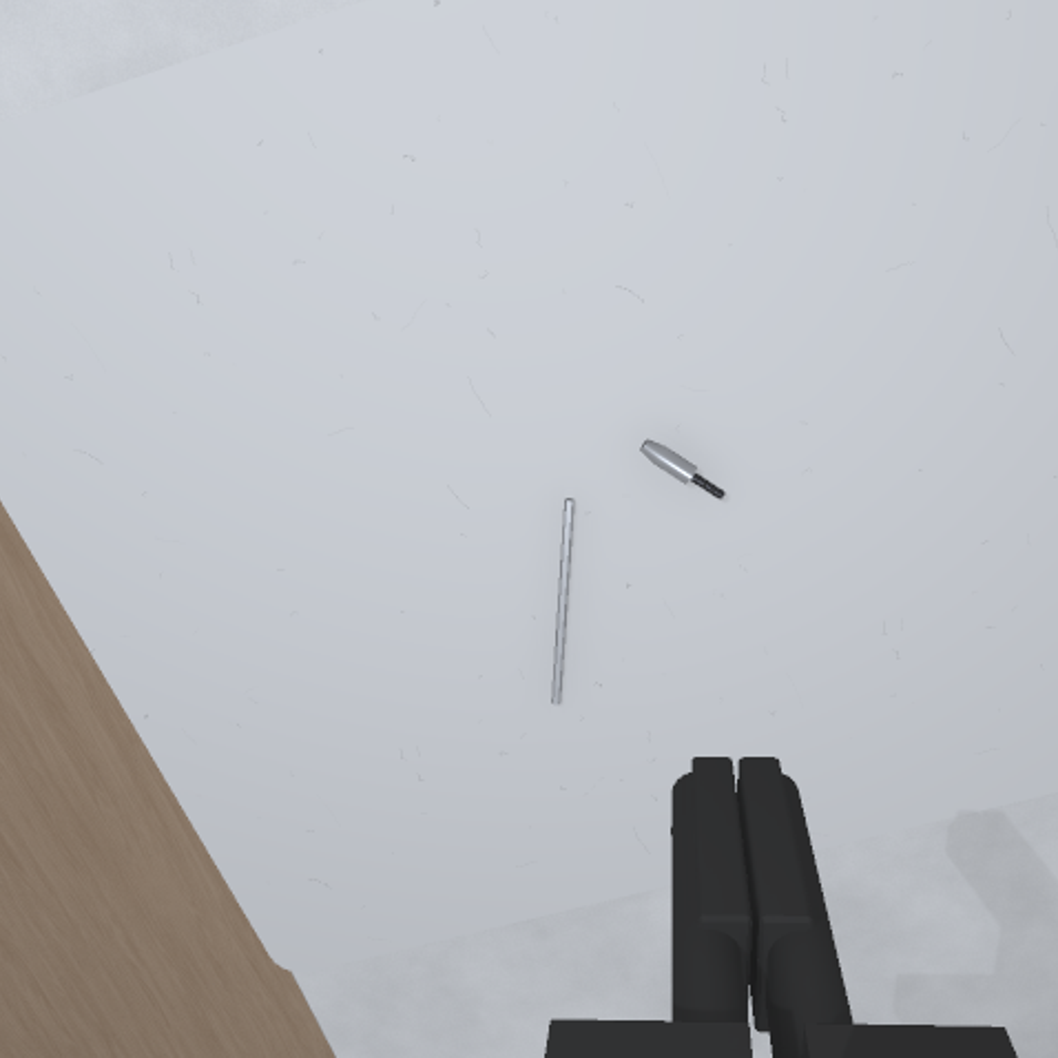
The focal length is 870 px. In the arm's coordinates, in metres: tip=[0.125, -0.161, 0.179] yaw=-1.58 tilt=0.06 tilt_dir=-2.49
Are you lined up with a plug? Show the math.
Plug: at (678, 465)
Going straight down, the gripper lands at: (676, 447)
Error right in the image: about 0.000 m
Error up in the image: about -0.005 m
Image right, in the arm's axes = (cos(yaw), sin(yaw)) = (cos(-1.58), sin(-1.58)) = (-0.009, -1.000)
Image up, in the arm's axes = (-sin(yaw), cos(yaw)) = (1.000, -0.009)
Move = error right * image right + error up * image up = 0.000 * (-0.009, -1.000) + (-0.005) * (1.000, -0.009) = (-0.005, 0.000) m
New position = tip + move = (0.125, -0.161) + (-0.005, 0.000) = (0.120, -0.161) m
Distance to move = sqrt((-0.005)^2 + 0.000^2) = 0.005 m
Lined up (within 0.02 m)? 0.005 < 0.02, so yes
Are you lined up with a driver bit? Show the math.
Driver bit: at (563, 600)
Going straight down, the gripper lands at: (676, 447)
Error right in the image: about -0.041 m
Error up in the image: about -0.058 m
Image right, in the arm's axes = (cos(yaw), sin(yaw)) = (cos(-1.58), sin(-1.58)) = (-0.009, -1.000)
Image up, in the arm's axes = (-sin(yaw), cos(yaw)) = (1.000, -0.009)
Move = error right * image right + error up * image up = -0.041 * (-0.009, -1.000) + (-0.058) * (1.000, -0.009) = (-0.058, 0.042) m
New position = tip + move = (0.125, -0.161) + (-0.058, 0.042) = (0.067, -0.119) m
Distance to move = sqrt((-0.058)^2 + 0.042^2) = 0.072 m
Lined up (within 0.02 m)? 0.072 >= 0.02, so no
